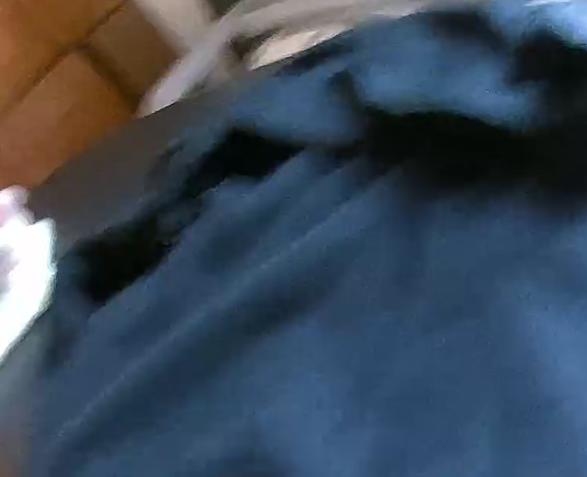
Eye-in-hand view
- Let me check the distance from the surface at x=323, y=154 to the surface at x=581, y=196. Answer in mm. Just the number.
= 152
- Could you estimate how far the surface at x=42, y=71 is from the camera (mm)? Just the number.
= 1133
- From the camera's point of view, is the surface at x=511, y=331 or the surface at x=581, y=196 farther away?
= surface at x=581, y=196
- Is it the case that the surface at x=272, y=93 lies farther from the camera than the surface at x=318, y=441? Answer yes or no.
= yes
- Range to the surface at x=376, y=275 (mm)? Just the number.
= 213
- In this picture, how far from the camera is the surface at x=323, y=154 (mm)? Just the number.
= 288
